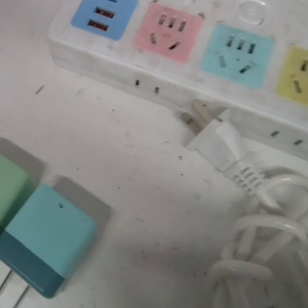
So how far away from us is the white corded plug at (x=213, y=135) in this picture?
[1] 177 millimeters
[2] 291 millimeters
1
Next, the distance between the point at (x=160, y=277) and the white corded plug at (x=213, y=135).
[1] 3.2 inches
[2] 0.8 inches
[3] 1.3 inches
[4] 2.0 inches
1
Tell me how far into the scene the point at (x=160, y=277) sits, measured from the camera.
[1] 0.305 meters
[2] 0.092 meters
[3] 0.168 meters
3
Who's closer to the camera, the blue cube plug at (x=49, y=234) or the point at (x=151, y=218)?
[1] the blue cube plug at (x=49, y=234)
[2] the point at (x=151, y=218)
1
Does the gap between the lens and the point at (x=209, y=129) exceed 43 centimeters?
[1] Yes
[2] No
2
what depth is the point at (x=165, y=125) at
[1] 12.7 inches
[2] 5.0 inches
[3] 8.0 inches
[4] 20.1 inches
3
